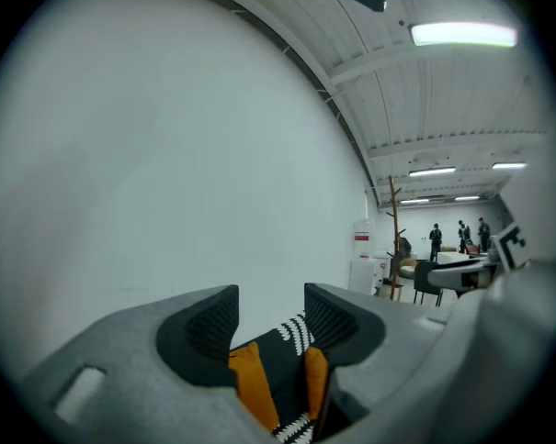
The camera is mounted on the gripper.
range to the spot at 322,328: 2.9 inches
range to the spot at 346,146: 70.7 inches
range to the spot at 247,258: 19.0 inches
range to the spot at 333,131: 53.8 inches
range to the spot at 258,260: 20.5 inches
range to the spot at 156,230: 10.9 inches
